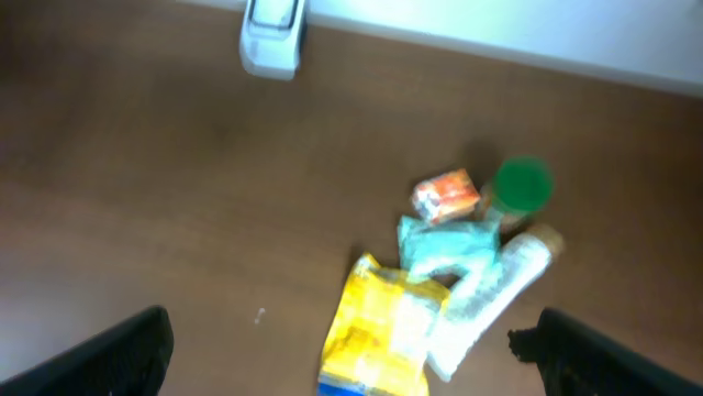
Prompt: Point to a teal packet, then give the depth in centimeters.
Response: (446, 244), 44.3 cm

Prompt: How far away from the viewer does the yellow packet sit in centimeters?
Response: Looks like 42.5 cm.

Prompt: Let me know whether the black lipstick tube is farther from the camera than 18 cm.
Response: I don't see a black lipstick tube.

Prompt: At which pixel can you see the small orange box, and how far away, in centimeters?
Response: (446, 195), 48.4 cm

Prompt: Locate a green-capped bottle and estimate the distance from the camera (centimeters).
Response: (522, 184), 42.6 cm

